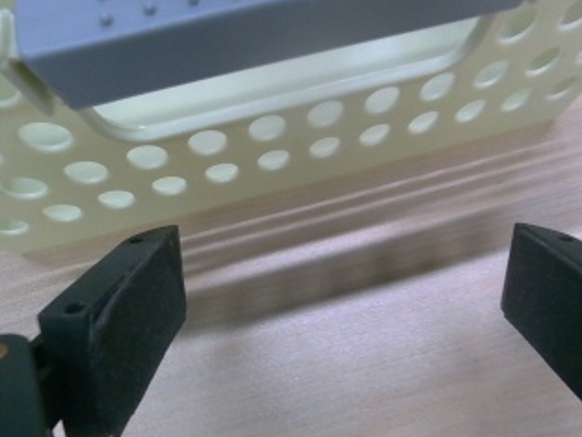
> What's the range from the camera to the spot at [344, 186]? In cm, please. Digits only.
13.7
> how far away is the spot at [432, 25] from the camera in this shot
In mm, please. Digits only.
66
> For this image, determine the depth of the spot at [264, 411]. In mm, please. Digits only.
110
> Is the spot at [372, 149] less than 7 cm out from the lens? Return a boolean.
False
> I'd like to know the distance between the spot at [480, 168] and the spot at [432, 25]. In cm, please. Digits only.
8.3
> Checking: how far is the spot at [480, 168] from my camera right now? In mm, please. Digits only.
136
